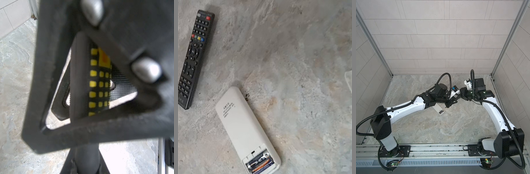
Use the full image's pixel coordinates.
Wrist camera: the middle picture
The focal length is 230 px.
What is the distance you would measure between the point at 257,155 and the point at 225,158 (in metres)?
0.081

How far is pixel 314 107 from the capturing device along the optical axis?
0.314 meters

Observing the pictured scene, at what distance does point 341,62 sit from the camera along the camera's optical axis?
30.2cm

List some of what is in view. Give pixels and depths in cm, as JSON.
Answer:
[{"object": "black remote", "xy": [195, 58], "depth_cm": 42.3}, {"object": "white remote control", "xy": [246, 130], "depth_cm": 34.5}]

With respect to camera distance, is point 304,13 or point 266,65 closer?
point 304,13

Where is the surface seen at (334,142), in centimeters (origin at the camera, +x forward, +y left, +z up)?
(29.8, -7.4, -6.2)

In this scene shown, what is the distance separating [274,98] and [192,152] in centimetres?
20.9

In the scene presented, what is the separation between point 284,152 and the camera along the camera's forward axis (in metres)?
0.330

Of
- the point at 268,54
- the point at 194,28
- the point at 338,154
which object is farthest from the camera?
the point at 194,28

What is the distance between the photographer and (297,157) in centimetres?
32.0

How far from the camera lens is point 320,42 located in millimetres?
317

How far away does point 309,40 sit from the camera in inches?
12.74

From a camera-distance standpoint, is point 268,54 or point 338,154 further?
point 268,54

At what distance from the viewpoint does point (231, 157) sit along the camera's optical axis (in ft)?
1.251

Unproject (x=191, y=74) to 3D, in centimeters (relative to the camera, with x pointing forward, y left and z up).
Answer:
(42.4, 14.0, 2.1)

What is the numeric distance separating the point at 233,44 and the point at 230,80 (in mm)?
57

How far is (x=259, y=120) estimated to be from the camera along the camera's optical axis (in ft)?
1.166

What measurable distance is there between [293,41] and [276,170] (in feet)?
0.541
